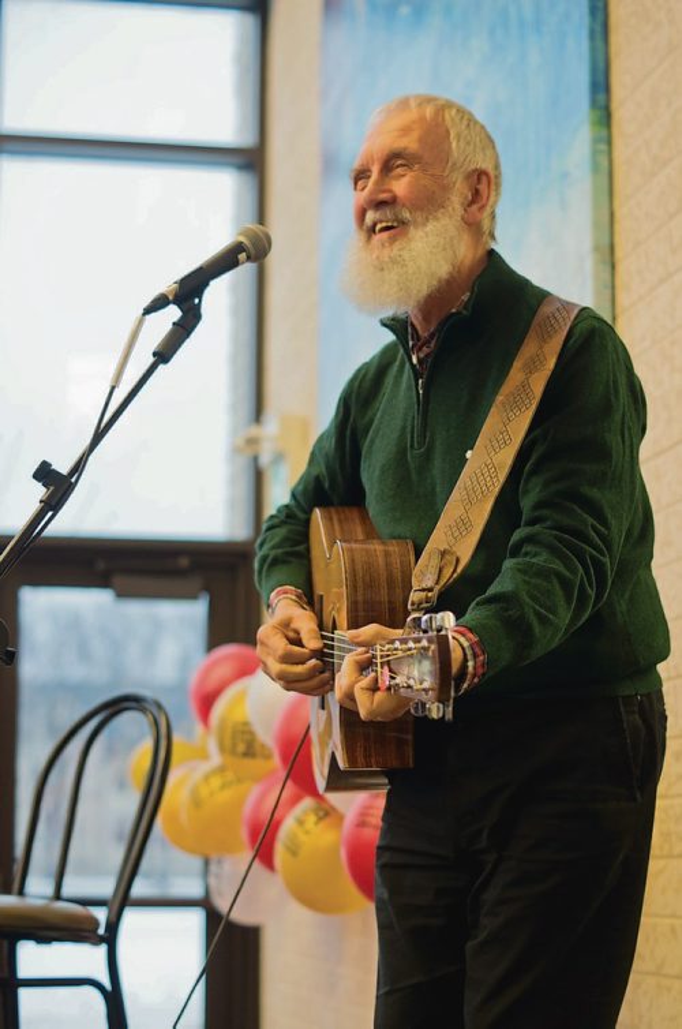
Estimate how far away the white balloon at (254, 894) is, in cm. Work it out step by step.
Endpoints: (208, 894), (286, 894)
Physical size ≈ 21.1 cm
Apparent size = 286 - 208 = 78 px
Focal length ≈ 2630 px
Depth = focal length × physical size / apparent size = 2630 × 21.1 / 78 = 711.4 cm
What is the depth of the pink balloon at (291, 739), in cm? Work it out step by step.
Endpoints: (294, 696), (305, 794)
Physical size ≈ 21.7 cm
Apparent size = √((305 - 294)² + (794 - 696)²) = 99 px
Depth = focal length × physical size / apparent size = 2630 × 21.7 / 99 = 576.5 cm
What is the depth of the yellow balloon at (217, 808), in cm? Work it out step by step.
Endpoints: (217, 762), (217, 856)
Physical size ≈ 25.3 cm
Apparent size = 856 - 762 = 94 px
Depth = focal length × physical size / apparent size = 2630 × 25.3 / 94 = 707.9 cm
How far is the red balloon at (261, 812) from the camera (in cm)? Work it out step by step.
Endpoints: (292, 781), (258, 861)
Physical size ≈ 21.5 cm
Apparent size = √((292 - 258)² + (861 - 781)²) = 87 px
Depth = focal length × physical size / apparent size = 2630 × 21.5 / 87 = 649.9 cm
